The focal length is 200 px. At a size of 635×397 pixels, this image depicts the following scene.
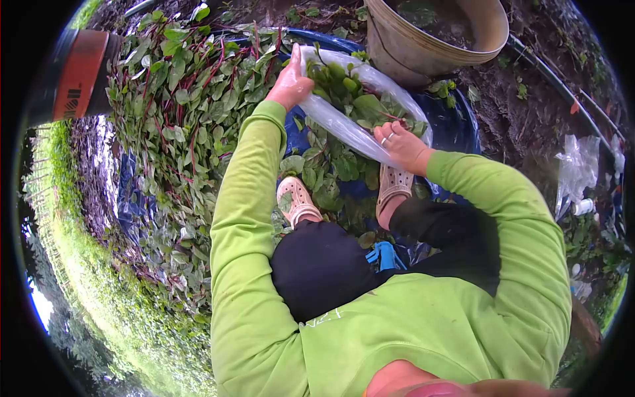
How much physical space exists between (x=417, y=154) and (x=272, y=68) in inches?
20.75

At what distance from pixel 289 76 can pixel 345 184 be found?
0.404 metres

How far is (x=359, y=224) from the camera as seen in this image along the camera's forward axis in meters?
0.694

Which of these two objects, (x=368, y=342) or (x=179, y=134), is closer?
(x=368, y=342)

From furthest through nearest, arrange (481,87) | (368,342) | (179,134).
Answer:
(481,87) → (179,134) → (368,342)

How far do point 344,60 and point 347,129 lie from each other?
0.673 feet

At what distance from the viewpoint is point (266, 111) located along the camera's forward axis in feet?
0.953

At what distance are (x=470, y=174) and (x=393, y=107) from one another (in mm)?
271

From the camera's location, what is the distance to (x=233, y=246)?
0.227 m

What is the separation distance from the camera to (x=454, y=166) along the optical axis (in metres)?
0.311

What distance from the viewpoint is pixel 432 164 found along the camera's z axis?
36.4 cm

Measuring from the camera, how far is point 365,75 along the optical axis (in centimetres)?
43.2

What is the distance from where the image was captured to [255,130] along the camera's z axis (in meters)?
0.280

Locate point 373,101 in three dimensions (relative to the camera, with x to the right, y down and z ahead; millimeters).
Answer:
(109, -228, 447)

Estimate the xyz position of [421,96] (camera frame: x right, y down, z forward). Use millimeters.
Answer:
(311, -333, 572)

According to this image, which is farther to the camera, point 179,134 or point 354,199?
point 354,199

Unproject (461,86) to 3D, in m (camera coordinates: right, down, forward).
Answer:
(0.468, -0.388, 0.526)

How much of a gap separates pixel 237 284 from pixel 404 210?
476 millimetres

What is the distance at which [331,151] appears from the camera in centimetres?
63.8

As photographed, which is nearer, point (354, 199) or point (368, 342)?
point (368, 342)

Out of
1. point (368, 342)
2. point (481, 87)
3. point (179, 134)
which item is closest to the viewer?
point (368, 342)

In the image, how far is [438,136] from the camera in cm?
60.6

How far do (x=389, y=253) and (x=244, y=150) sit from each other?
0.577 metres
